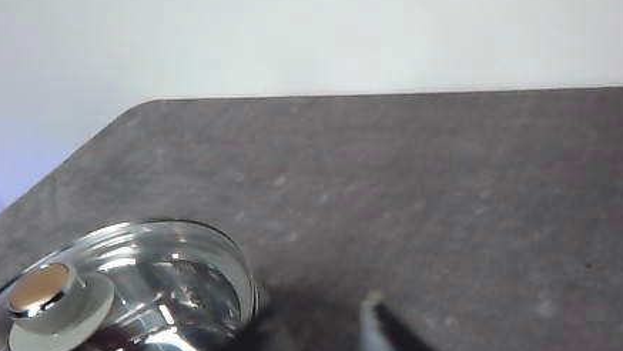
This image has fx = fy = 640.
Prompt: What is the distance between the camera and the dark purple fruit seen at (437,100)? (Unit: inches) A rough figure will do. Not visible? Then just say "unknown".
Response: unknown

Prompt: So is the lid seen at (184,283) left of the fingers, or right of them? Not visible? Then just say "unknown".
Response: left

